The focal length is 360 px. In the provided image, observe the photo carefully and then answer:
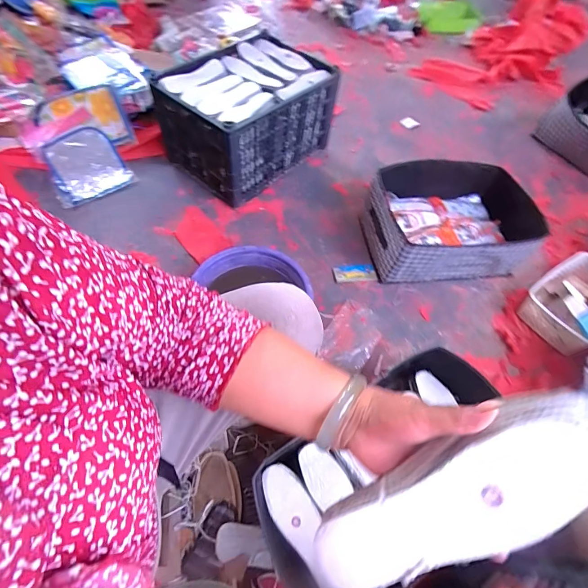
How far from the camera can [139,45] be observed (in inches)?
69.15

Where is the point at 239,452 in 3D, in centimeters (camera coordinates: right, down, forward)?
(-11.4, 33.1, 74.5)

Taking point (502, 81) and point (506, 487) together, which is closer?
point (506, 487)

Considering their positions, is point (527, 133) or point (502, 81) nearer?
point (527, 133)

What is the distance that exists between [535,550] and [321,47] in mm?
1935

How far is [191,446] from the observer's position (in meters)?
0.429

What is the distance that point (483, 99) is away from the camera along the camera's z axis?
1.766 m

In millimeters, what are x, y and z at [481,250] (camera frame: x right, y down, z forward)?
(483, -113, 922)

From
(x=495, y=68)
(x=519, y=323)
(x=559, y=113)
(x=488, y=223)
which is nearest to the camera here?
(x=519, y=323)

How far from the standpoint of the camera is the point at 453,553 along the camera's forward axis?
0.837 ft

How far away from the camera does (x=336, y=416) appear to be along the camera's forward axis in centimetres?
31.4

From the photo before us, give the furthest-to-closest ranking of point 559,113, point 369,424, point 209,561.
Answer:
point 559,113, point 209,561, point 369,424

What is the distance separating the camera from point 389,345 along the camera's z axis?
0.929 m

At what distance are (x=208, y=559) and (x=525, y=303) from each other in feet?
3.234

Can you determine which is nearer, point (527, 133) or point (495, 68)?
point (527, 133)

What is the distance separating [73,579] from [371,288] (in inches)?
35.94

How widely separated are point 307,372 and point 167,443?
218mm

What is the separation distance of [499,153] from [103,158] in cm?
158.2

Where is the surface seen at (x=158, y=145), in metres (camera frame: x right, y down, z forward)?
(-0.484, -0.533, 1.282)

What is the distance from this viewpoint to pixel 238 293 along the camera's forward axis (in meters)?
0.439

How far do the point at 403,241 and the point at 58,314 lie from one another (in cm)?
82.2

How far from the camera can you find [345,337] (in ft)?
3.038

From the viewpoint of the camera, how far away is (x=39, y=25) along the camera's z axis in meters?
1.479
